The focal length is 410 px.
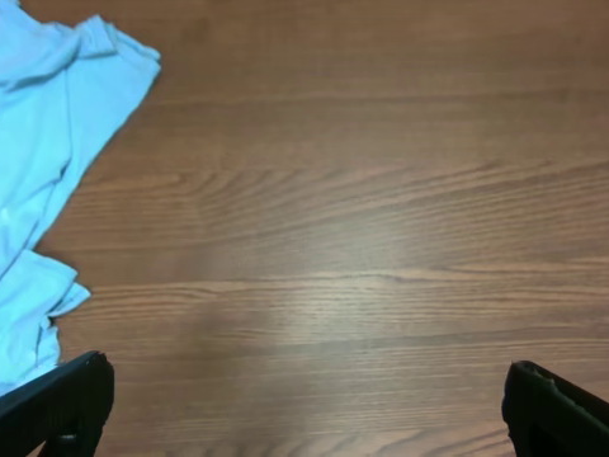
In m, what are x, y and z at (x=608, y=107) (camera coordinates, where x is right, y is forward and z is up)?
(0.390, 0.518, 0.156)

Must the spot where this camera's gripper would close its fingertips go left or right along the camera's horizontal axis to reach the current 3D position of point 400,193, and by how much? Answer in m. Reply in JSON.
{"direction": "right", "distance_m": 0.110}

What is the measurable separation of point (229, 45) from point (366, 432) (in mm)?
467

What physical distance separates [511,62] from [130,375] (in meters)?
0.582

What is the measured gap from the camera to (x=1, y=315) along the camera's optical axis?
0.403 m

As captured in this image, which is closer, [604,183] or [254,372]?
[254,372]

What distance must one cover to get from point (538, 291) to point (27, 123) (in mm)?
600

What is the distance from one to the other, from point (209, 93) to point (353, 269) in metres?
0.267

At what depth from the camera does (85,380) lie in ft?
0.279

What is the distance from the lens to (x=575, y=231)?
0.474 meters

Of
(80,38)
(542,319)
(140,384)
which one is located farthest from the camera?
(80,38)

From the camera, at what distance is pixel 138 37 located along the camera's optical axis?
0.504 metres

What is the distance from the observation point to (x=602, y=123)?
51.1cm

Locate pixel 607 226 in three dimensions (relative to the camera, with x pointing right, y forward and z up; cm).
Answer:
(35.8, 47.8, 0.2)

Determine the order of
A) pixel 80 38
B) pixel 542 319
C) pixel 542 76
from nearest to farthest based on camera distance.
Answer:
pixel 542 319 < pixel 80 38 < pixel 542 76

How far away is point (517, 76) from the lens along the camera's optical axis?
52.1cm

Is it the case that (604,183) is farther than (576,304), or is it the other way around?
(604,183)

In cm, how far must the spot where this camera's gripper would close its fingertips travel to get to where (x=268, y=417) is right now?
35.0

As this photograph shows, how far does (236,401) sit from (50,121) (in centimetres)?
36.8

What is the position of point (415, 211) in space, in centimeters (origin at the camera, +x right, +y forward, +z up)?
(12.7, 46.9, 1.9)

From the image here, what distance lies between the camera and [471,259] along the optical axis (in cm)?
45.9

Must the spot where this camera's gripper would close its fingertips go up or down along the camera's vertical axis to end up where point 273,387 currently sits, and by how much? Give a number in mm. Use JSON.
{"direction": "down", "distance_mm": 127}

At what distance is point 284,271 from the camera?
0.444m

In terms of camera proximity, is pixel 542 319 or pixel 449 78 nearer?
pixel 542 319

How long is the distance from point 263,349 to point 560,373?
31.8 centimetres

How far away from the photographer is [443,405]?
42.0cm

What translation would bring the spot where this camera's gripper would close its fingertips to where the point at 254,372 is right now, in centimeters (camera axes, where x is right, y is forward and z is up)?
(-5.1, 32.2, -11.2)
